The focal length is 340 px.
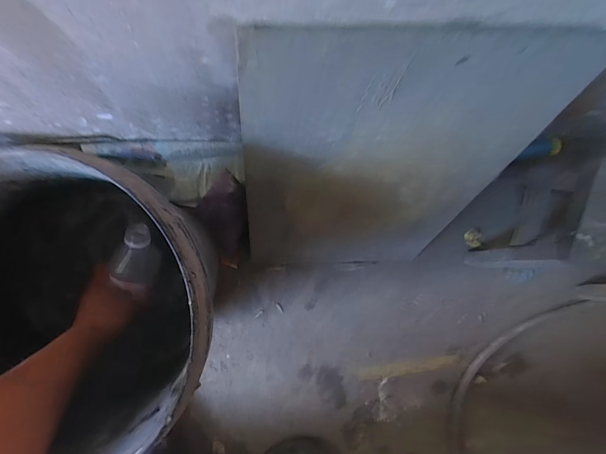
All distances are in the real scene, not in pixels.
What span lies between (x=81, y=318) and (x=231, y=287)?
11.24 inches

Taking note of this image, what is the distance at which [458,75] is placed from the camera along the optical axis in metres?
0.305

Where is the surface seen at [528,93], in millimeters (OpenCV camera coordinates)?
(201, -121, 334)

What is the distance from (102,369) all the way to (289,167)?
33.6 centimetres

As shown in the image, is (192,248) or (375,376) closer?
(192,248)

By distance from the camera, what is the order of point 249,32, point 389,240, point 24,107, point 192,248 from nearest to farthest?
1. point 249,32
2. point 192,248
3. point 24,107
4. point 389,240

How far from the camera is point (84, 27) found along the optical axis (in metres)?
0.240

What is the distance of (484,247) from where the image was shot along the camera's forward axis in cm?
70.4

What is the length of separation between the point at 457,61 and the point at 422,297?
49.5cm

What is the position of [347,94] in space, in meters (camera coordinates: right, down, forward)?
(0.037, -0.116, 0.303)

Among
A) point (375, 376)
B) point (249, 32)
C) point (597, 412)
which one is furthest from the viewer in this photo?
point (597, 412)

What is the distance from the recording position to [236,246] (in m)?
0.626

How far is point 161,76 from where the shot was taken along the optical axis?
33.8cm

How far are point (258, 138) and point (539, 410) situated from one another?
0.816 metres

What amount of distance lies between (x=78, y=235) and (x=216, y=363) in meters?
0.342

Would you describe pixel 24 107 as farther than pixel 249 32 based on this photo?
Yes

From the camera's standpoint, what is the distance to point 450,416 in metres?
0.715

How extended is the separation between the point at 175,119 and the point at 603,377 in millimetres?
1137

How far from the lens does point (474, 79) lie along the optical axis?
31.0cm

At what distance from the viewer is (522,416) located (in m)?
0.783

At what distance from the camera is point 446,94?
319 millimetres

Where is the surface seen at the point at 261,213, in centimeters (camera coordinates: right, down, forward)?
(-6.0, -1.9, 47.0)

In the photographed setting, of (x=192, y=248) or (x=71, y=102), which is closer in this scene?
(x=192, y=248)
